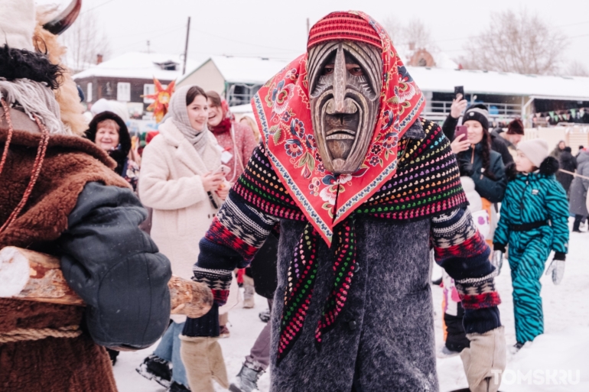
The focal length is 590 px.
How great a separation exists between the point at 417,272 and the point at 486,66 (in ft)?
158

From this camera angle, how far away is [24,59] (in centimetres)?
135

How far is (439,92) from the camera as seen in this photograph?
24484mm

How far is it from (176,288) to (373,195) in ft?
2.24

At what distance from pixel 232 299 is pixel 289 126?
1.96 meters

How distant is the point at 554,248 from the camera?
14.4ft

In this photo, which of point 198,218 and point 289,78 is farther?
point 198,218

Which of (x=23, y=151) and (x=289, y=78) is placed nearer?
(x=23, y=151)

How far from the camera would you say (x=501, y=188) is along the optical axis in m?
4.59

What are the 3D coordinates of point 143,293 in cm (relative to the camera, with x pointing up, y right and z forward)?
(-20, -32, 122)

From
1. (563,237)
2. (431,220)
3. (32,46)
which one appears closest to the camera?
(32,46)

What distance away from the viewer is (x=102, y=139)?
438 centimetres

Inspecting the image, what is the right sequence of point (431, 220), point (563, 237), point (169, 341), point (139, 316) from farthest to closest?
point (563, 237) → point (169, 341) → point (431, 220) → point (139, 316)

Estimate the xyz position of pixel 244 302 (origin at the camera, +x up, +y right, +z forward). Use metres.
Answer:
(-1.04, -0.49, 5.71)

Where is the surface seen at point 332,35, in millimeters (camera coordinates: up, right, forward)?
(517, 122, 1884)

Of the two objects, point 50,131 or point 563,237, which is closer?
point 50,131

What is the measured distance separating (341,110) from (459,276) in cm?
74

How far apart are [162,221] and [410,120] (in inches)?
88.0

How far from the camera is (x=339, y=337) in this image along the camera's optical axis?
184cm

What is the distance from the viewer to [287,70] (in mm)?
2121

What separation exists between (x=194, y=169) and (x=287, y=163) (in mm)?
1933

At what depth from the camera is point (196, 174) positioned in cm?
377

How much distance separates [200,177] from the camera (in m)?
3.64
